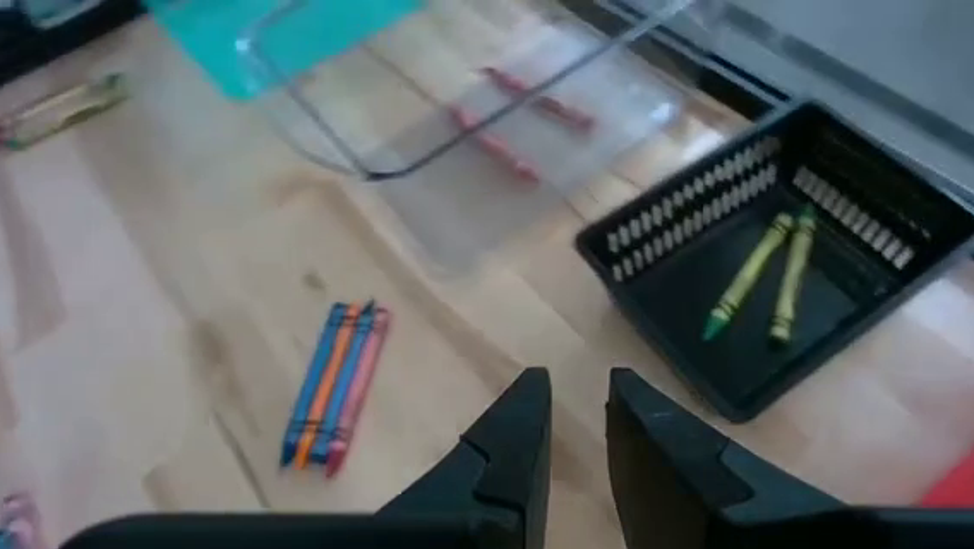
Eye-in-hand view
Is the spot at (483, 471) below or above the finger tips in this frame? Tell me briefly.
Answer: In the frame, the spot at (483, 471) is below the finger tips.
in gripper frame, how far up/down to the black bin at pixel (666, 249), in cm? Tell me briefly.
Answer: Go 2.2 cm down.
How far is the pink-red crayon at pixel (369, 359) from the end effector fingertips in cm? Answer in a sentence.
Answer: The fingertips are 21.4 cm from the pink-red crayon at pixel (369, 359).
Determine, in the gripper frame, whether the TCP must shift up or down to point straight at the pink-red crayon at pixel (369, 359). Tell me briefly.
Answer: Move the gripper down.
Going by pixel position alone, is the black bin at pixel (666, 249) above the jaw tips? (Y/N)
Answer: Y.
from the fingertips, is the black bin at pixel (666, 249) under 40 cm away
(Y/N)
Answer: Y
